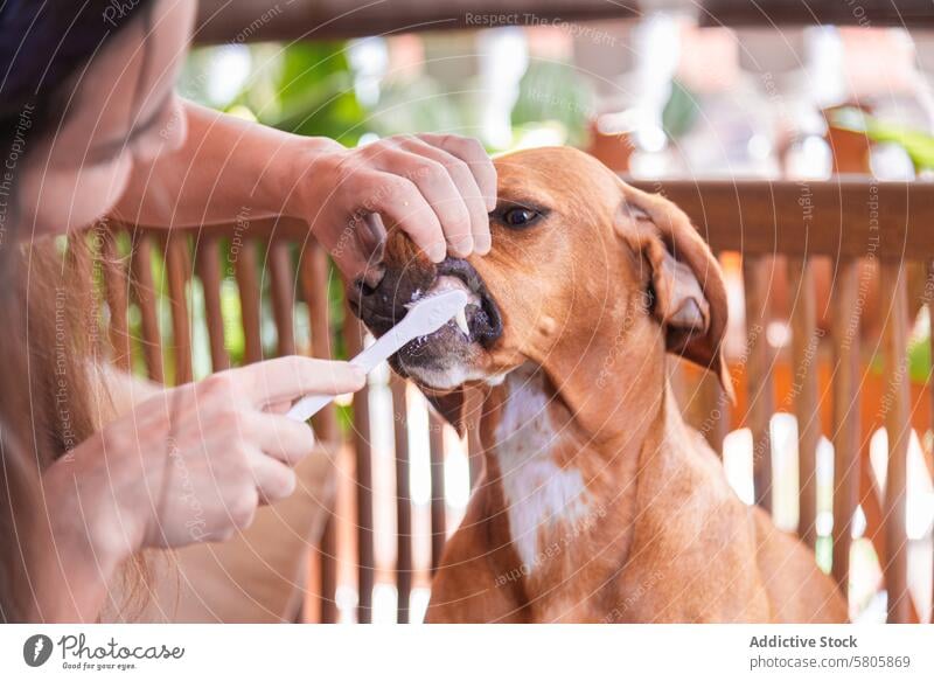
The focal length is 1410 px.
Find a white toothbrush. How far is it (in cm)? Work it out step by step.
Pixel: (394, 341)
Endpoints: (288, 416), (466, 292)
Size in pixels = √((466 - 288)² + (416 - 292)²) = 217 px
Actual size ≈ 12.1 cm
Depth = focal length · actual size / size in pixels = 1410 · 12.1 / 217 = 78.6 cm
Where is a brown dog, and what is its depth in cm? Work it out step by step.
Pixel: (590, 415)
Endpoints: (499, 159), (667, 618)
Size in pixels = √((667 - 499)² + (618 - 159)²) = 489 px
Actual size ≈ 28.4 cm
Depth = focal length · actual size / size in pixels = 1410 · 28.4 / 489 = 81.9 cm
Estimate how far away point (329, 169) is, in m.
0.821
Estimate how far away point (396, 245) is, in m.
0.804
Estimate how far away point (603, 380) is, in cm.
82.1
